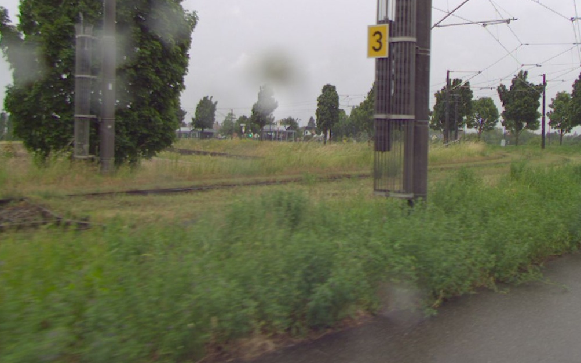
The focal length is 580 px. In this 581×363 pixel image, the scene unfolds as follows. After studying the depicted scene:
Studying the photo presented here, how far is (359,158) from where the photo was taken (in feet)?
67.8

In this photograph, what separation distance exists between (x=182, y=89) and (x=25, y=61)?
5034mm

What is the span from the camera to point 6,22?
58.6 feet

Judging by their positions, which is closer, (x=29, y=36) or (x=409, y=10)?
(x=409, y=10)

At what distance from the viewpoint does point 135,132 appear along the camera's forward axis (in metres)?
18.3

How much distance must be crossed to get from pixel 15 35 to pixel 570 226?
16.6 metres

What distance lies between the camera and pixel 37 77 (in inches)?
676

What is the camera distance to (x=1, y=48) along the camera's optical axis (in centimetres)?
1764

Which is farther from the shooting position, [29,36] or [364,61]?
[29,36]

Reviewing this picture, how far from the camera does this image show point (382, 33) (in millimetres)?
6987

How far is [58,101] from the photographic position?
1737 cm

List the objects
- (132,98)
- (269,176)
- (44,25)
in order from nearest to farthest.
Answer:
1. (269,176)
2. (44,25)
3. (132,98)

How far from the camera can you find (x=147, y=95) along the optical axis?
66.6ft

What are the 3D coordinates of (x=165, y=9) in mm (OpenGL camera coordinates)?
(-4104, 5442, -18581)

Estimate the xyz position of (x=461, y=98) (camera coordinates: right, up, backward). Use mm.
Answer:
(22461, 10515, -74480)

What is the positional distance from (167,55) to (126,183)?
7.96 meters

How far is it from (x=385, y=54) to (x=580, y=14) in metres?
17.6

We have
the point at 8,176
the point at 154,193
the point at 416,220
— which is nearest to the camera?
the point at 416,220

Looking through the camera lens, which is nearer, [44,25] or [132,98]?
[44,25]

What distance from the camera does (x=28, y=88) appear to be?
1759cm

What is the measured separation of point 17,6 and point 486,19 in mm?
17622

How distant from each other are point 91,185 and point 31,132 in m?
7.48

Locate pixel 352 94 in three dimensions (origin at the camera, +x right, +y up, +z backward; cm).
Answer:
(76, 104, -705)
